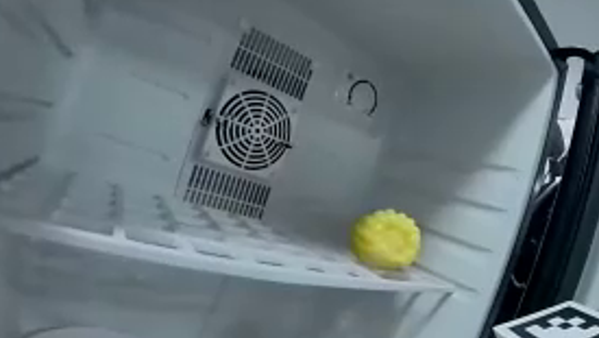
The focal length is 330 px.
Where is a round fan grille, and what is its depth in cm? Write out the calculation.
Location: (251, 123)
Edge pixels: (253, 90), (253, 169)
Size in the image = 169 - 90 = 79 px
Physical size ≈ 8.0 cm
Distance from the camera = focal length * physical size / size in the image = 330 * 8.0 / 79 = 33.4 cm
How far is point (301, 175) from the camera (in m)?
0.37
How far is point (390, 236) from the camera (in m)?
0.25
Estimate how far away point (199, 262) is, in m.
0.15
